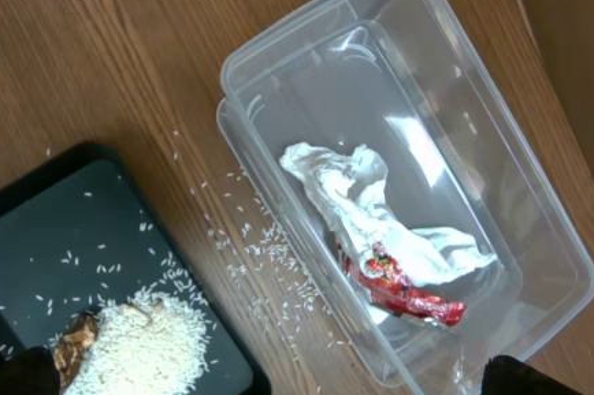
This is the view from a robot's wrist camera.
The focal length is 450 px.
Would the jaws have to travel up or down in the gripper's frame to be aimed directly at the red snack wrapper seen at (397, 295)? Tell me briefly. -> Go down.
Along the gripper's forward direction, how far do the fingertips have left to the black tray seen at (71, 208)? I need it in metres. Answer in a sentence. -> Measured along the approach axis, the fingertips are short of the black tray seen at (71, 208) by 0.276m.
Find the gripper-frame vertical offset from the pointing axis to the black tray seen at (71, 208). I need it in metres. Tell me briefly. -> The gripper should go 0.090m down.
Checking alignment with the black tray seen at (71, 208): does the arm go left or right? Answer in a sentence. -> The black tray seen at (71, 208) lies to the gripper's left.
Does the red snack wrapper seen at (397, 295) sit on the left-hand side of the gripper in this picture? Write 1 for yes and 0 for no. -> 0
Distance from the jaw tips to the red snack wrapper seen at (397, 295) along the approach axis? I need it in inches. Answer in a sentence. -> Along the gripper's pointing direction, the red snack wrapper seen at (397, 295) lies ahead of the fingertips by 10.2in.
